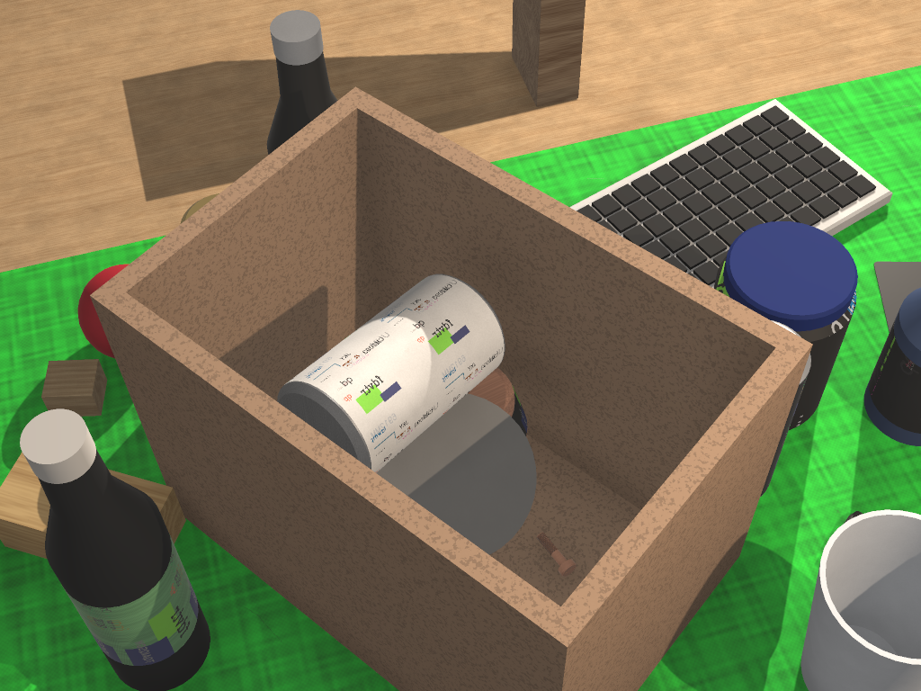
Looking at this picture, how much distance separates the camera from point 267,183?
2.221ft

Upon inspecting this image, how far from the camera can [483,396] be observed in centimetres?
73.8

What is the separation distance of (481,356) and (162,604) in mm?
216

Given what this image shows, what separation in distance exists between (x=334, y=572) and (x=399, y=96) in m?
1.812

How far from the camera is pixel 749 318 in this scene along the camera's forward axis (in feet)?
2.007

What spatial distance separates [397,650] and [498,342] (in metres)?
0.177

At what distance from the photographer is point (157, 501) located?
2.493 ft

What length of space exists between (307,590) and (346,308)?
0.194 meters

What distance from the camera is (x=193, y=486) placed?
2.413 ft

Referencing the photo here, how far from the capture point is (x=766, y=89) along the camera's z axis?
2.364 m

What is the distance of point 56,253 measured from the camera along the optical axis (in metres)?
2.145

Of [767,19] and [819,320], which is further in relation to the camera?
[767,19]

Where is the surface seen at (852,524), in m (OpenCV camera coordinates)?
(0.209, 0.096, 0.660)

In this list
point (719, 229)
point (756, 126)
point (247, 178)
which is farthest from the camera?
point (756, 126)

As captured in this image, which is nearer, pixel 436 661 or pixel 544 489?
pixel 436 661

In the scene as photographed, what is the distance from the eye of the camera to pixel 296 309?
76.8 centimetres

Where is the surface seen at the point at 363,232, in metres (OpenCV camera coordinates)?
(-0.061, -0.072, 0.785)
